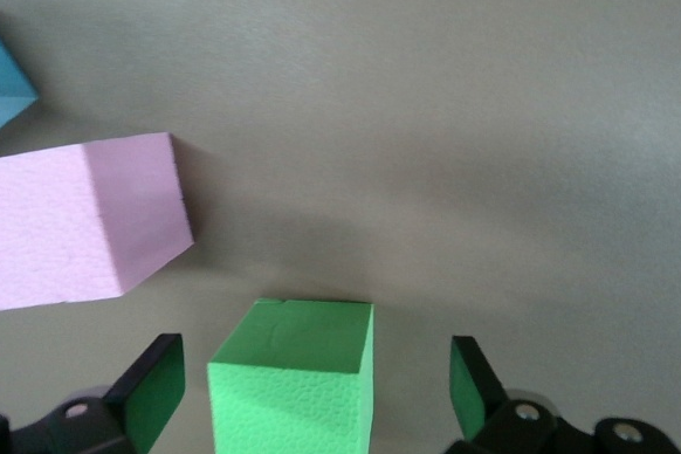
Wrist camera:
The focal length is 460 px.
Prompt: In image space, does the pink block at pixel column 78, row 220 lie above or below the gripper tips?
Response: above

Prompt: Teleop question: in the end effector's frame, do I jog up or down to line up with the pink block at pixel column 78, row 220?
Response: up

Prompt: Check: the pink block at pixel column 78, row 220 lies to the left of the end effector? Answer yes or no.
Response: yes

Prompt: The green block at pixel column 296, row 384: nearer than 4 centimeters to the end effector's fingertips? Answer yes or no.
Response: yes

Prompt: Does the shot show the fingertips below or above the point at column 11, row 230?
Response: below

